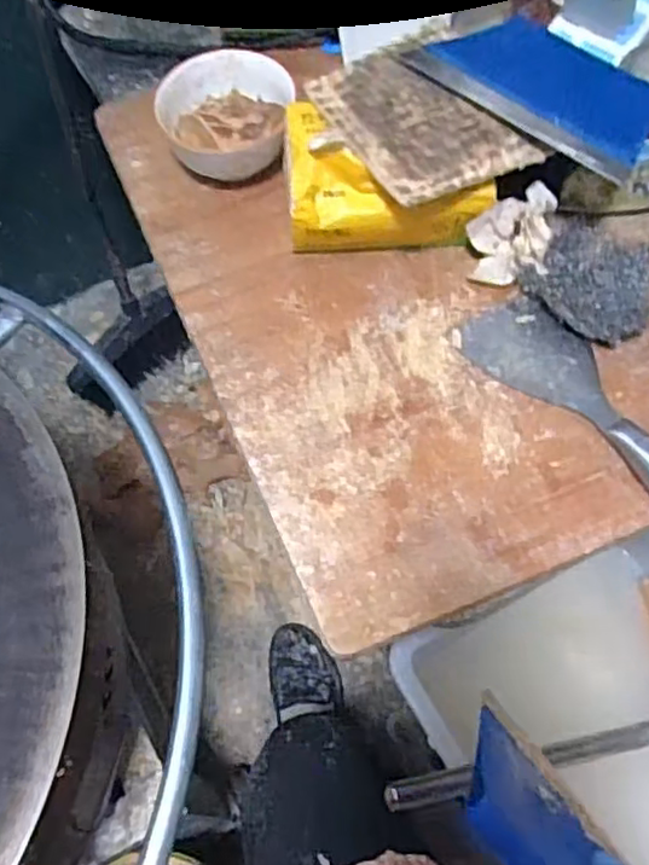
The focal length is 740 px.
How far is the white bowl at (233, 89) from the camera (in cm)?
64.3
